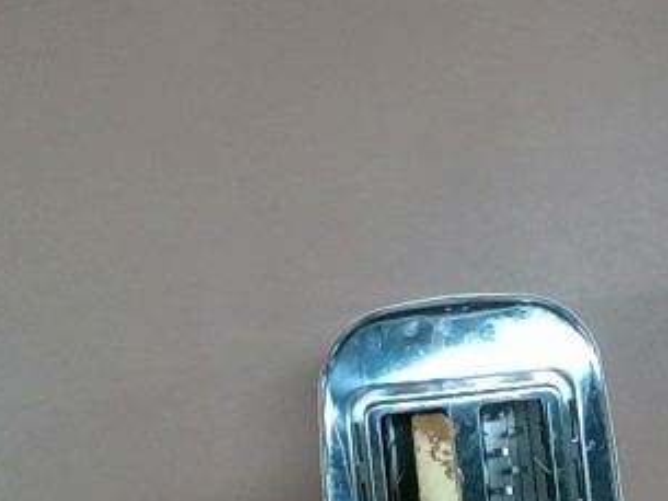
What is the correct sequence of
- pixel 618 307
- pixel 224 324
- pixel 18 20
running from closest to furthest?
pixel 618 307
pixel 224 324
pixel 18 20

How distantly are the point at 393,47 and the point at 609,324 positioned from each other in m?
0.263

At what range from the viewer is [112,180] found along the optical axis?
671mm

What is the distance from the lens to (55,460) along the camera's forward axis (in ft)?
2.128

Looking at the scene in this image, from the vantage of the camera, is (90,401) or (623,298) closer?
(623,298)

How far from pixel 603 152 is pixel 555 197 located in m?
0.050

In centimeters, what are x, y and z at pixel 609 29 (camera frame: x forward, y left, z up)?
(63.3, -20.8, 16.7)

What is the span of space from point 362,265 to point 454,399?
0.216 m

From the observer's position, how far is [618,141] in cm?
62.0

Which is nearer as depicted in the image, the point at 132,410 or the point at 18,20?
the point at 132,410

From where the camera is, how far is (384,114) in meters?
0.648

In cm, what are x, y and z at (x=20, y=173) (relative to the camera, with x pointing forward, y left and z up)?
(68.1, 22.6, 5.3)

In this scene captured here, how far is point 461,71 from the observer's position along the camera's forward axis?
0.644m

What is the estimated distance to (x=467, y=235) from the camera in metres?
0.627

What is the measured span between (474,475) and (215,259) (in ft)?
0.962

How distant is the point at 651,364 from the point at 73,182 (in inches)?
17.64

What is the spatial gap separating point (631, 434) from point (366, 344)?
261 mm

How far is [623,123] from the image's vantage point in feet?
2.039

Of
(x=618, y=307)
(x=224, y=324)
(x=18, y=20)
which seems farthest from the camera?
(x=18, y=20)

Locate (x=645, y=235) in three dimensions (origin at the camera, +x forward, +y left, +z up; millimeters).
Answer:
(608, -231, 13)

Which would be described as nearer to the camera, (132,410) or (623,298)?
(623,298)

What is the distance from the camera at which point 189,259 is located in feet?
2.148

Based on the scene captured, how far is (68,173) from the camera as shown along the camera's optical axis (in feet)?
2.219
